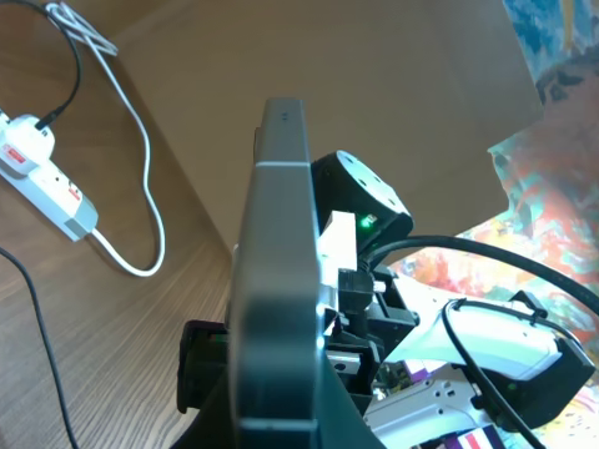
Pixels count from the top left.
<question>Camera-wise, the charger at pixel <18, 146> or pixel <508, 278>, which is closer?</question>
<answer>the charger at pixel <18, 146></answer>
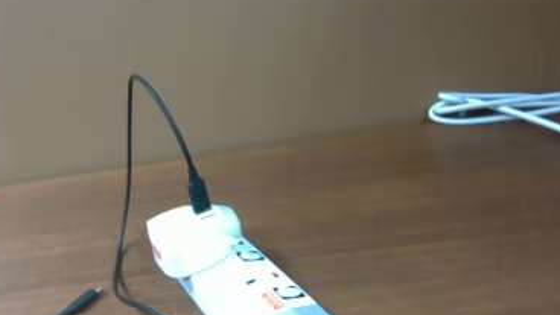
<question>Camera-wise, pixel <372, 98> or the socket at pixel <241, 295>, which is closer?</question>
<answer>the socket at pixel <241, 295></answer>
